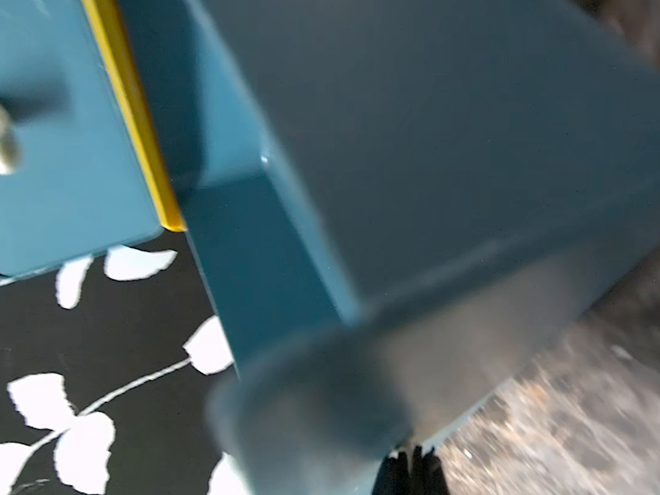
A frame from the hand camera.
Is the surface at x=31, y=258 nearer than 0.1 metres to the camera or not? -> no
depth from camera for the surface at x=121, y=129 -> 0.187 metres
How far away from the viewer does the surface at x=46, y=370 sit? -> 0.623 metres
Does the gap between the lens and the surface at x=641, y=392 exceed 0.13 metres? -> no
I'm checking: the surface at x=138, y=175 further than 0.5 metres from the camera? -> no
From the camera, how far is the surface at x=605, y=458? -> 0.094 metres
